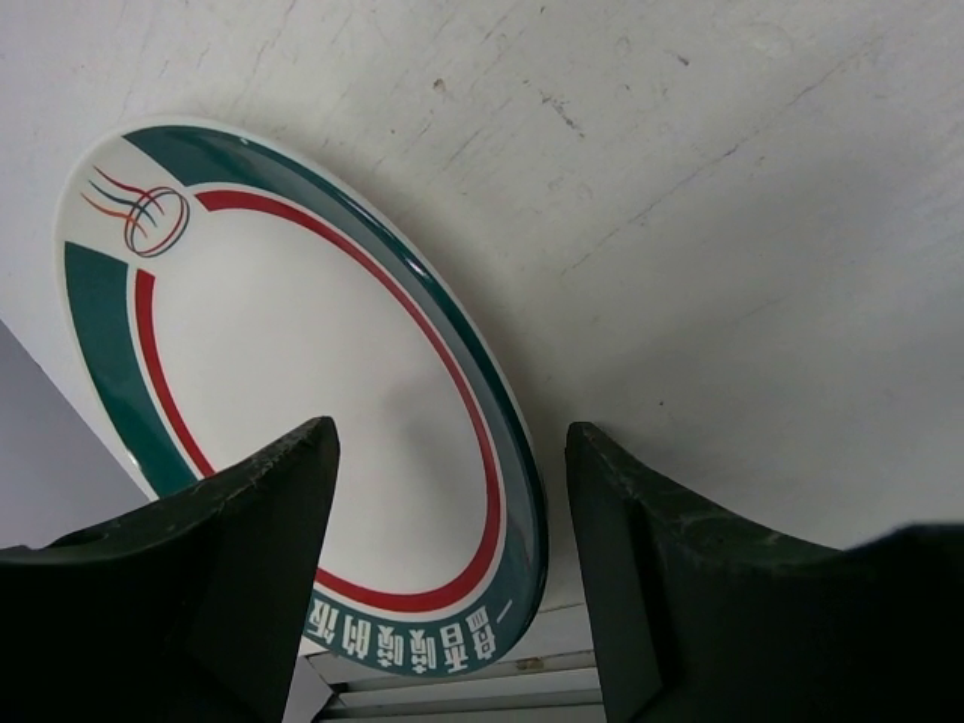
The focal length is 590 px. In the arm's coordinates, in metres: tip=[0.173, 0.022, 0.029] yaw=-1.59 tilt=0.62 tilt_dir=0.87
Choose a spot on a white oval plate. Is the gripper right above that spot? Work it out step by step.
White oval plate: pixel (246, 302)
Spot straight below the gripper: (468, 415)
Offset right in the image ~ -0.086 m
Offset up in the image ~ 0.012 m
Image right, in the arm's axes = (cos(yaw), sin(yaw)) = (cos(-1.59), sin(-1.59)) = (-0.019, -1.000)
Image up, in the arm's axes = (-sin(yaw), cos(yaw)) = (1.000, -0.019)
Move = offset right * image right + offset up * image up = -0.086 * (-0.019, -1.000) + 0.012 * (1.000, -0.019) = (0.014, 0.086) m
Goal = tip + move = (0.173, 0.022) + (0.014, 0.086) = (0.187, 0.108) m
Distance to move = sqrt(0.014**2 + 0.086**2) = 0.087 m
Lined up (within 0.02 m)? 0.087 >= 0.02, so no
